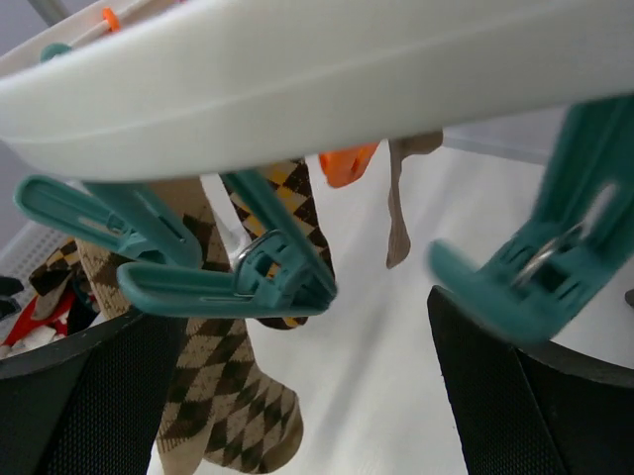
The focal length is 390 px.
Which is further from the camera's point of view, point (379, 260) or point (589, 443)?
point (379, 260)

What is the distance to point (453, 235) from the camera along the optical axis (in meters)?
0.563

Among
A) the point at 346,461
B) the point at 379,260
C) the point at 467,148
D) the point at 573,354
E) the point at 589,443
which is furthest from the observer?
the point at 467,148

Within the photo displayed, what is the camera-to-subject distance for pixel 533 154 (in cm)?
60.0

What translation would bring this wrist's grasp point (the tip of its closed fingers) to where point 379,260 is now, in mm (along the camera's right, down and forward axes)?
(96, 9, 420)

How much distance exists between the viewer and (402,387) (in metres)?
0.471

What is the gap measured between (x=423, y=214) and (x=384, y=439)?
1.050 ft

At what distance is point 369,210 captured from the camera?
2.035 ft

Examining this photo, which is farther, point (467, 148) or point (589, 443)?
point (467, 148)

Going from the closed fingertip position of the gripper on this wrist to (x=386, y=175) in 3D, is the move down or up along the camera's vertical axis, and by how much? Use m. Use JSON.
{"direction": "up", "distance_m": 0.130}

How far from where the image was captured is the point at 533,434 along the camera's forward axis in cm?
8.0

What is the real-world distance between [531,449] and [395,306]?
0.453 m

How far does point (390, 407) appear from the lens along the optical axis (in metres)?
0.462

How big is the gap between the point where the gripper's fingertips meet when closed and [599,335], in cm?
45.9

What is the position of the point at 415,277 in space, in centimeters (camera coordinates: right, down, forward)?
(13.8, 5.1, 54.2)

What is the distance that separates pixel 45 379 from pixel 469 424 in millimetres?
106

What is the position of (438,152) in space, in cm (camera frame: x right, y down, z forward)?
(20.4, -14.8, 64.9)

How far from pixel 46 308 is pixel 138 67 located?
65.2cm

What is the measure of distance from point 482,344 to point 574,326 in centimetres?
45.3

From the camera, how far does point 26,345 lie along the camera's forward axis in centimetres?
58.2

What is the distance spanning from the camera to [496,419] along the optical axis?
0.095 m

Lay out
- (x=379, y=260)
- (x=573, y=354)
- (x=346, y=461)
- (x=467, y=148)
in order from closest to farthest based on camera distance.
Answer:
(x=573, y=354), (x=346, y=461), (x=379, y=260), (x=467, y=148)

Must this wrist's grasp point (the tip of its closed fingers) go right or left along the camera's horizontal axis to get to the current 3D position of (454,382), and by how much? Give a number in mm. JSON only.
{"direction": "right", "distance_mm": 47}

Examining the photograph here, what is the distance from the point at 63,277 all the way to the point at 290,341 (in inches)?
13.64

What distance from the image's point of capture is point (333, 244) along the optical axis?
60.3cm

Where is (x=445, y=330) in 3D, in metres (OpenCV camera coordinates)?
(0.044, 0.030, 0.131)

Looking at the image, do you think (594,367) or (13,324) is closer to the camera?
(594,367)
